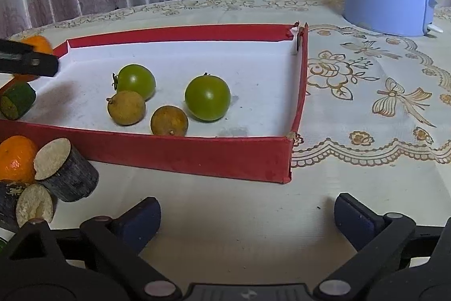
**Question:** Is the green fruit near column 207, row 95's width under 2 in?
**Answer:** yes

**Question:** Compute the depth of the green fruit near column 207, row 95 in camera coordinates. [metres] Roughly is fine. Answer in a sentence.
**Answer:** The green fruit near column 207, row 95 sits 0.22 m from the camera.

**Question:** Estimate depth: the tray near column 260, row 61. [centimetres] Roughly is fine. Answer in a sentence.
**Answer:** The tray near column 260, row 61 is at a depth of 31 cm.

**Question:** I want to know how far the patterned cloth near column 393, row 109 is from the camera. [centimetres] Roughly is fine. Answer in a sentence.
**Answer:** From where the picture was taken, the patterned cloth near column 393, row 109 is about 23 cm away.

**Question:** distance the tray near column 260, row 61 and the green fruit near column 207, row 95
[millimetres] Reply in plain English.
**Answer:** Straight-line distance, the tray near column 260, row 61 to the green fruit near column 207, row 95: 113 mm.

